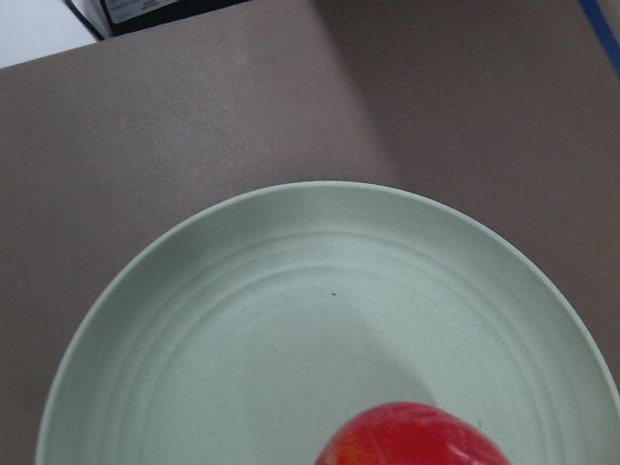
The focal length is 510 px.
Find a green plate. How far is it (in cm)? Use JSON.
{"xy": [301, 305], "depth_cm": 23.8}
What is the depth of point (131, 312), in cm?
22.3
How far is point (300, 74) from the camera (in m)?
0.28
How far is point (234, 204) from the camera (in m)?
0.23
